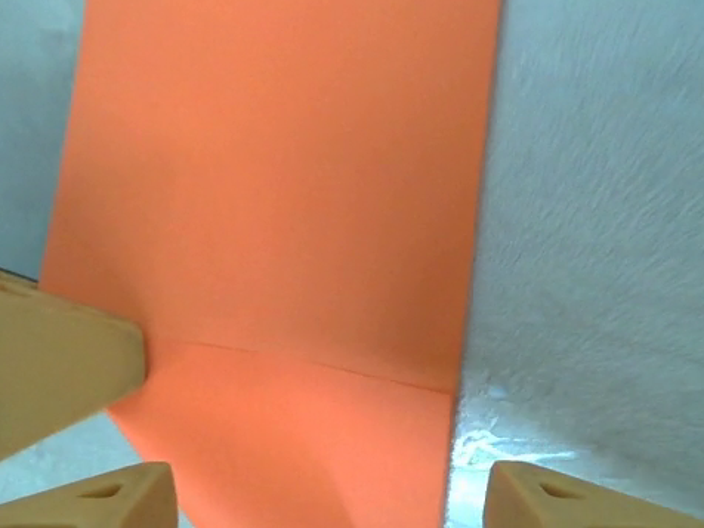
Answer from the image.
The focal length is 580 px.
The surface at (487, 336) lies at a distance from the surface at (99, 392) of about 8.4 centimeters.
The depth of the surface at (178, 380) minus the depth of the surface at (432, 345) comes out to 3.1 centimeters.
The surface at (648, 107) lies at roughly 9.5 centimeters from the camera.
